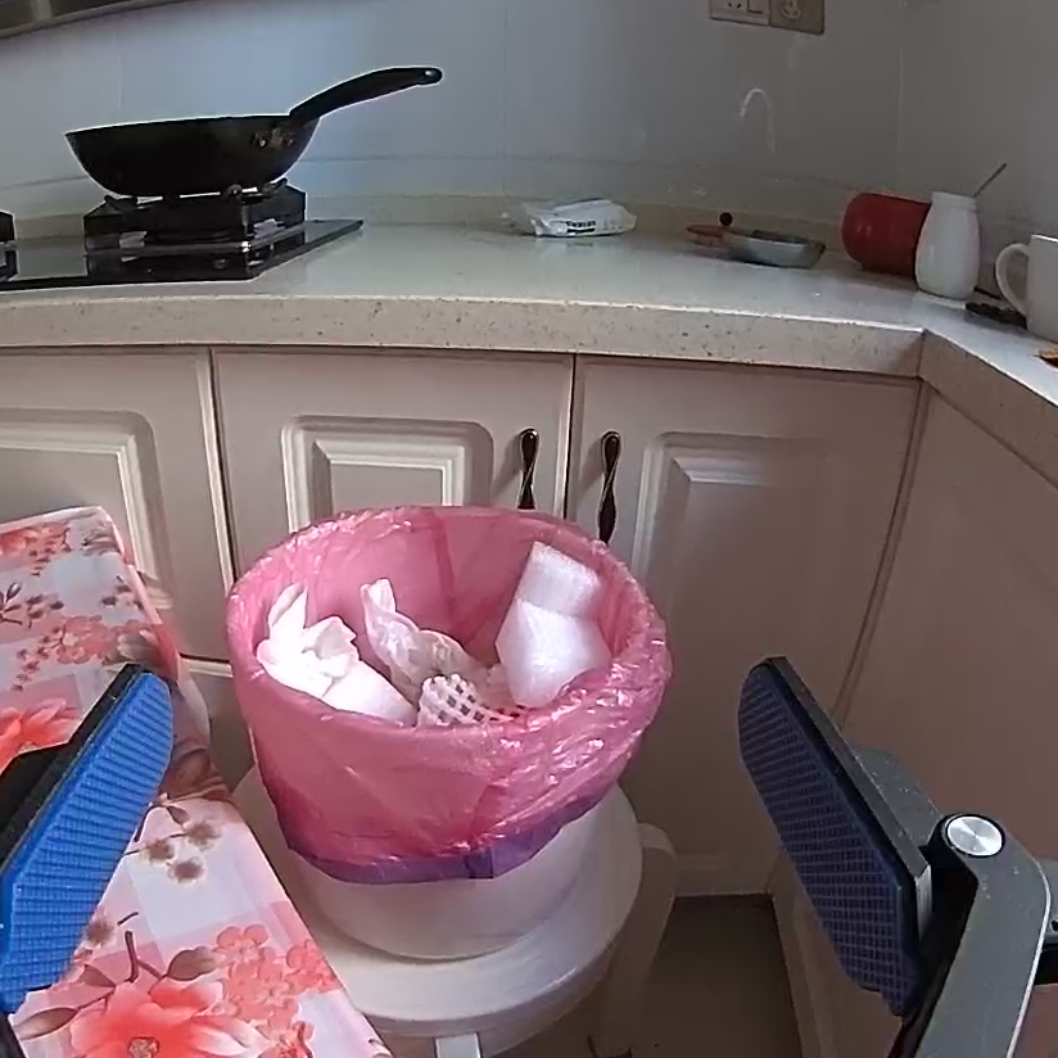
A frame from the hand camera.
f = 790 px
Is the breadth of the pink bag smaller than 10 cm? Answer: No
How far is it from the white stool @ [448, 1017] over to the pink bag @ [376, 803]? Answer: 18.7 cm
